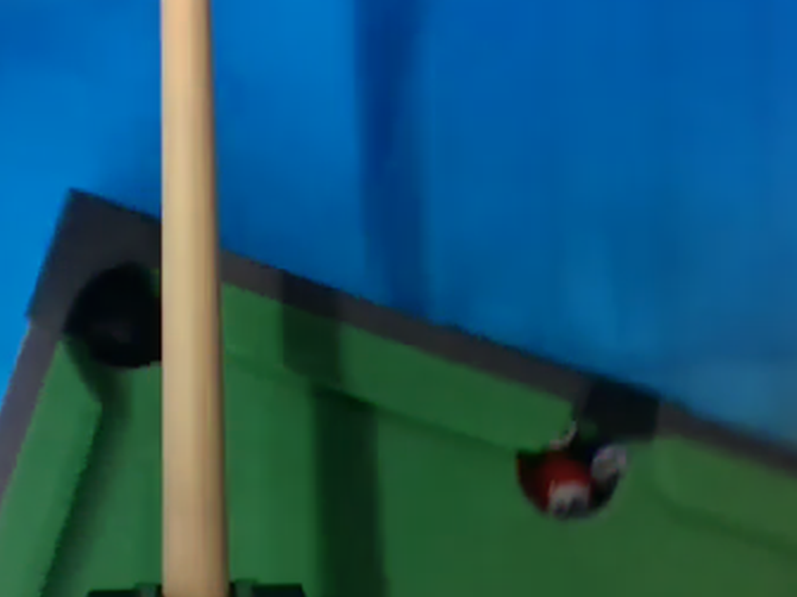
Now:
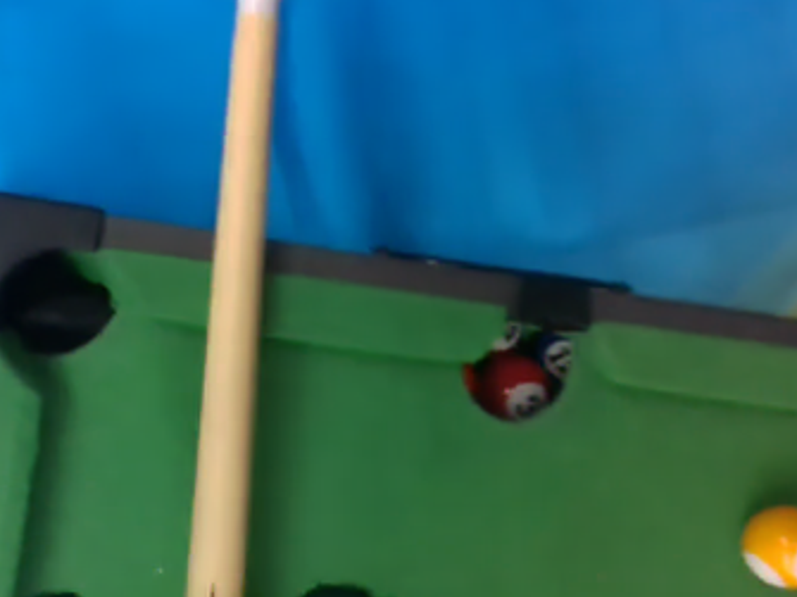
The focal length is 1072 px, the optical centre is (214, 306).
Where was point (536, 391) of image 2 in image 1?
[580, 493]
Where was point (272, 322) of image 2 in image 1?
[341, 376]
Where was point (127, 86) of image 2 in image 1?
[233, 120]
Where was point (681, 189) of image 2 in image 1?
[755, 321]
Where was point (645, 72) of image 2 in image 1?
[739, 201]
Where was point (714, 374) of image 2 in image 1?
[768, 509]
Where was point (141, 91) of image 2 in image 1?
[246, 127]
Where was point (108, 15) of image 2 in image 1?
[229, 48]
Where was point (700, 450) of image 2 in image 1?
[738, 583]
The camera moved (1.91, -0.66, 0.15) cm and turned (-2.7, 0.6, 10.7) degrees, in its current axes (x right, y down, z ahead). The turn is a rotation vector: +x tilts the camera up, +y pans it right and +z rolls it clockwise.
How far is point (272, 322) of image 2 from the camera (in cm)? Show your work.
In image 1: (341, 376)
Lens distortion: small
Without the rotation = (341, 376) rotated by (2.7, -0.6, -10.7) degrees = (336, 302)
Parallax in x = 336 - 272 = 64 px
Pixels from centre = 336 - 214 = 122 px
Depth = (focal length * move right - pixels from centre * move ahead) / parallax = (1072 * 1.91 - 122 * 0.15) / 64 = (2047.52 - 18.3) / 64 = 2029.22 / 64 = 31.7 cm
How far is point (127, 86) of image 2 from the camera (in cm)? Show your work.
In image 1: (233, 120)
Lens distortion: small
Without the rotation = (233, 120) rotated by (2.7, -0.6, -10.7) degrees = (182, 69)
Parallax in x = 182 - 127 = 55 px
Pixels from centre = 182 - 214 = -32 px
Depth = (focal length * move right - pixels from centre * move ahead) / parallax = (1072 * 1.91 - (-32) * 0.15) / 55 = (2047.52 - (-4.8)) / 55 = 2052.32 / 55 = 37.3 cm
